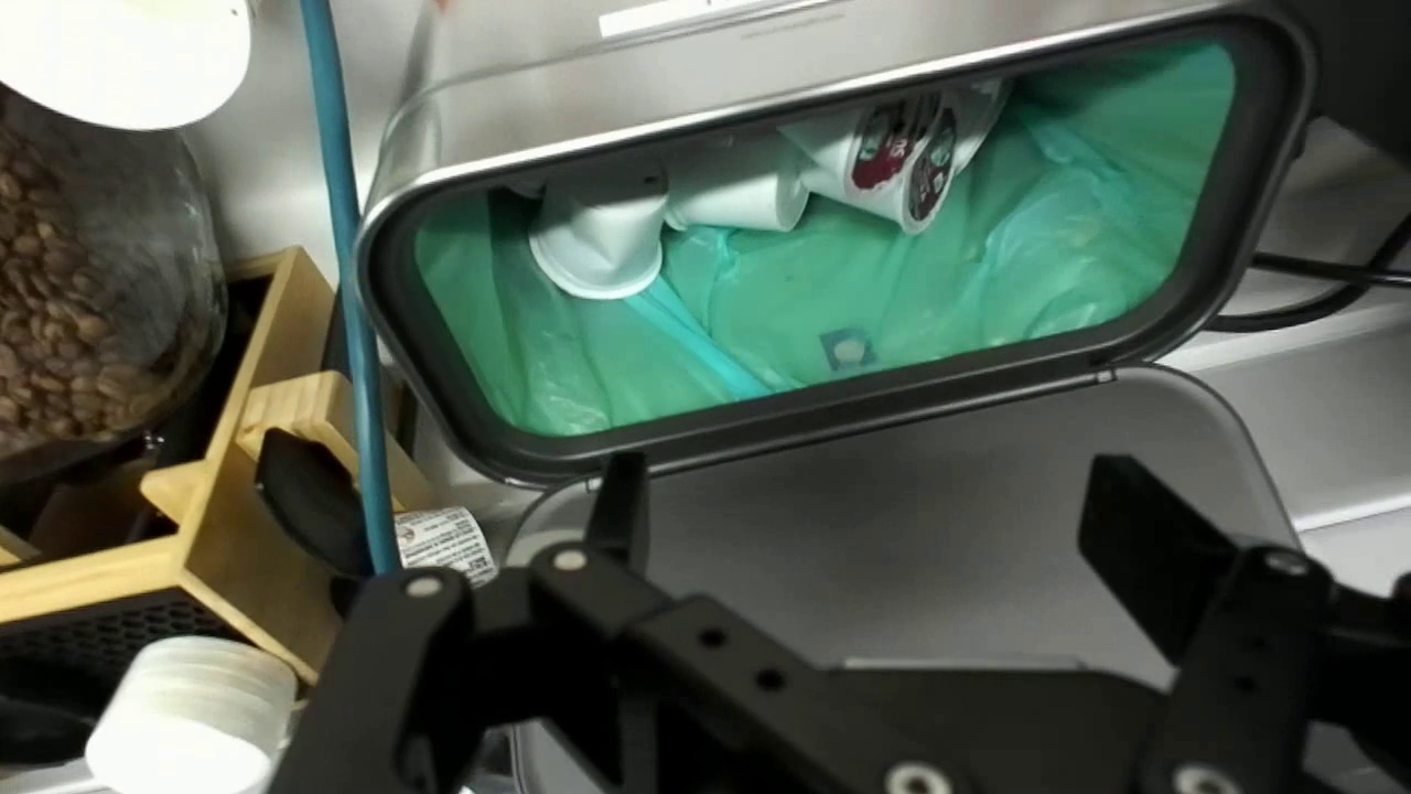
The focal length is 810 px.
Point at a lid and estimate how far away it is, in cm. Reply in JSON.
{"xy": [614, 103], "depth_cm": 19.1}
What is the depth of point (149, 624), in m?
0.316
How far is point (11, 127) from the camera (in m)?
0.264
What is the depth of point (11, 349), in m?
0.287
